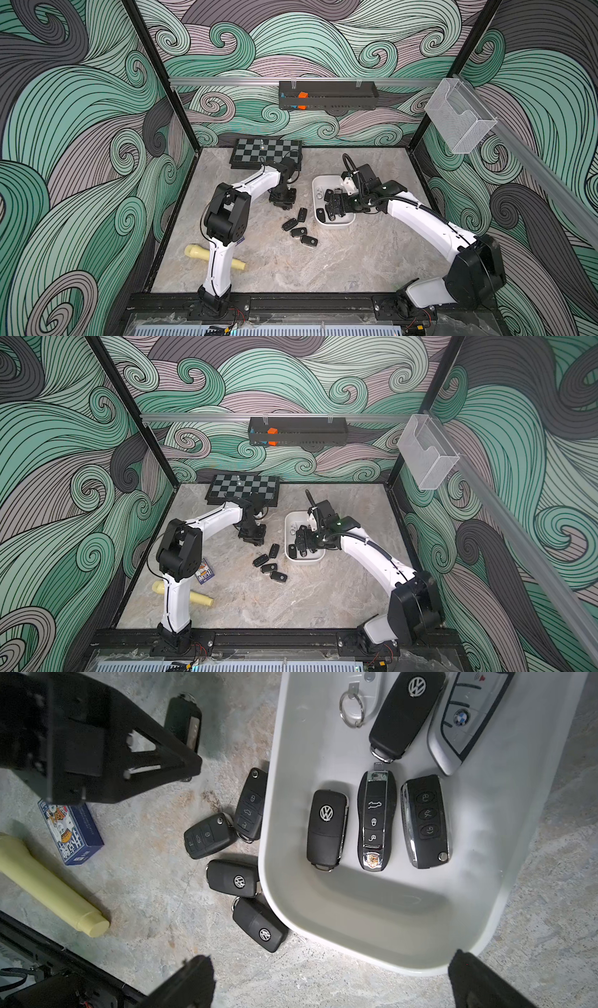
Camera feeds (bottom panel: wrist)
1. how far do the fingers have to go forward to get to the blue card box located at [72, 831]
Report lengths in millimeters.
Still 232 mm.
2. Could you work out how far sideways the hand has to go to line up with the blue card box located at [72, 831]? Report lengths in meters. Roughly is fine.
Just about 0.34 m to the left.
